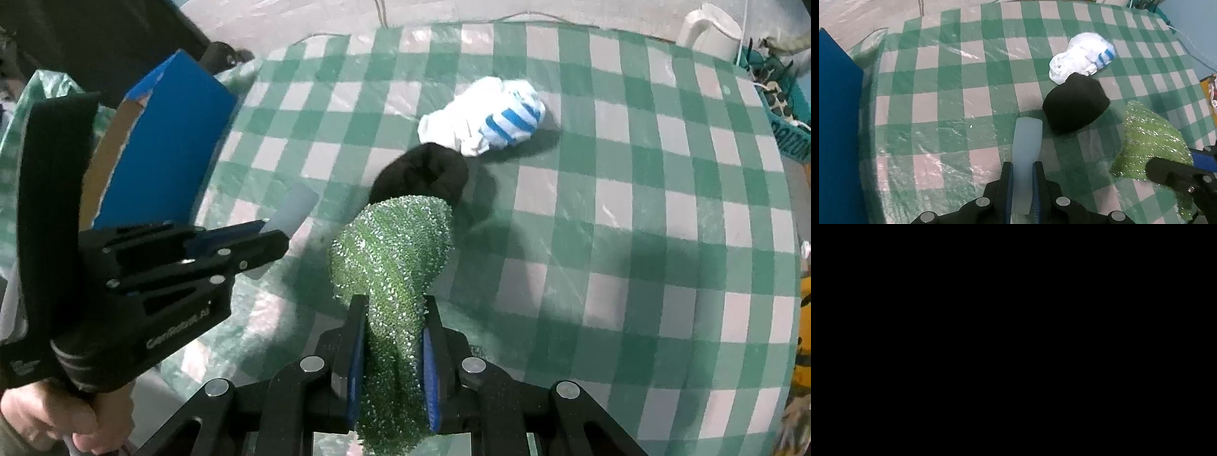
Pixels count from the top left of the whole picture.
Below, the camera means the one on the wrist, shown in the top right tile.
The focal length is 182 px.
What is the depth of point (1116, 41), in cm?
25.8
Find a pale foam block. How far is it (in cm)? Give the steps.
Location: (1026, 154)
Endpoints: (1017, 214), (1030, 117)
Span in pixels = sqrt((1030 - 1017)^2 + (214 - 117)^2) = 98 px
Physical span: about 7.3 cm
Depth = focal length * physical span / span in pixels = 182 * 7.3 / 98 = 13.6 cm
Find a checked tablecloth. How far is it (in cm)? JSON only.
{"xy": [950, 104], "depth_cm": 18.9}
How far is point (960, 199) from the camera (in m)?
0.157
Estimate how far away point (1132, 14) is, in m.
0.274
